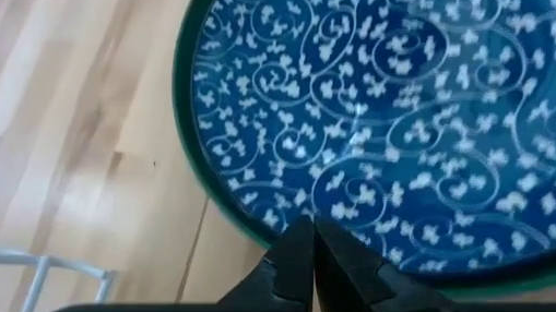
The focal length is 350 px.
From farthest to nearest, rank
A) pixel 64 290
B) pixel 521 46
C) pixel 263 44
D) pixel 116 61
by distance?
pixel 116 61
pixel 64 290
pixel 263 44
pixel 521 46

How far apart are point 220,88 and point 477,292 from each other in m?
0.149

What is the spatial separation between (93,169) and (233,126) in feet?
0.433

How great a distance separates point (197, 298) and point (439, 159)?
14.2 cm

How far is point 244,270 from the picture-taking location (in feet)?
0.609

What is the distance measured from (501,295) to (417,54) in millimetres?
105

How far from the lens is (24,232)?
257 millimetres

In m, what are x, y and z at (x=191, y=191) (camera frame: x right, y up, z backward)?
(-0.052, -0.022, -0.215)

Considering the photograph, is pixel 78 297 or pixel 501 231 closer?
pixel 501 231

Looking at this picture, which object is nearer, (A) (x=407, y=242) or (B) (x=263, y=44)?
(A) (x=407, y=242)

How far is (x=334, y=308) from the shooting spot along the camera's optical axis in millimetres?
77

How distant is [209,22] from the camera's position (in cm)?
20.6

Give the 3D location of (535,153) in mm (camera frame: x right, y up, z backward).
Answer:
(99, 1, -133)

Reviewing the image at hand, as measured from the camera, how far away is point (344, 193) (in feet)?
0.504

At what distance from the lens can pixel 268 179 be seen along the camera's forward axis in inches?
6.54

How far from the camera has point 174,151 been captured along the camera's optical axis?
0.229 m

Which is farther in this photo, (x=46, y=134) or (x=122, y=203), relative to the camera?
(x=46, y=134)

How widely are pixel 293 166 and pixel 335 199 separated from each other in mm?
26

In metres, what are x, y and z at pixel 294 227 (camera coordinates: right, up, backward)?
(0.004, -0.019, -0.093)

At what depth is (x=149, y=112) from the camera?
0.249m

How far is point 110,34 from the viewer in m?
0.295

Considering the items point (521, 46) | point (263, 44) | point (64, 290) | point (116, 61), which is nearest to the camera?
point (521, 46)

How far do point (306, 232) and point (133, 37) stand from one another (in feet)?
0.837
